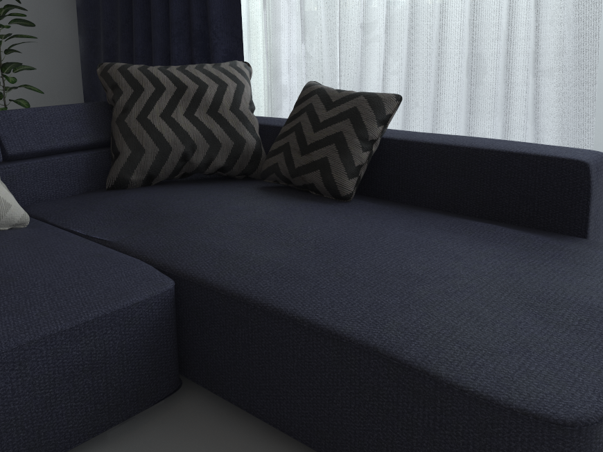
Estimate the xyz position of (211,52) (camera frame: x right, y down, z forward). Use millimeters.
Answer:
(-487, -933, 3209)

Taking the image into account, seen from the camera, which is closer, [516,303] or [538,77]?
[516,303]

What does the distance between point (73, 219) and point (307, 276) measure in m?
0.83

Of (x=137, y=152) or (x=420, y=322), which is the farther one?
(x=137, y=152)

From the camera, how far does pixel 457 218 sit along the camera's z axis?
68.3 inches

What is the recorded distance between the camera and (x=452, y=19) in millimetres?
2395

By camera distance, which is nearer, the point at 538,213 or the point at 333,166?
the point at 538,213

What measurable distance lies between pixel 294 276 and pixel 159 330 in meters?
0.32

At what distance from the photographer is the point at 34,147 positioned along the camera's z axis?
1.96 m

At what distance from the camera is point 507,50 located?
226 cm

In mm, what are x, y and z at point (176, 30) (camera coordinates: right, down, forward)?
(-705, -1095, 3335)

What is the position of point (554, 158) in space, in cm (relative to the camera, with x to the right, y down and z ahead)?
(67, -18, 163)

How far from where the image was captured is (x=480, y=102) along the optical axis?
2.38 meters

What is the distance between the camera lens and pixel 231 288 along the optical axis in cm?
131

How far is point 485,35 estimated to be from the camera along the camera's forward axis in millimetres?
2308

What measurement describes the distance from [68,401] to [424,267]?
2.52ft

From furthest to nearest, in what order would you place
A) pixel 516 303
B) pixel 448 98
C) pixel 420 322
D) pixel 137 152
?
pixel 448 98 > pixel 137 152 > pixel 516 303 > pixel 420 322

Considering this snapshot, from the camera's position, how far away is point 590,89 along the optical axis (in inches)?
83.5

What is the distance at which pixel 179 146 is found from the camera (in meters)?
2.08

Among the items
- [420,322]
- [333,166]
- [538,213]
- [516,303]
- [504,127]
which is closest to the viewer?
[420,322]

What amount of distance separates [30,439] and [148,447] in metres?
0.24

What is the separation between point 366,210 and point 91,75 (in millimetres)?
2980

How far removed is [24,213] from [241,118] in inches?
32.4
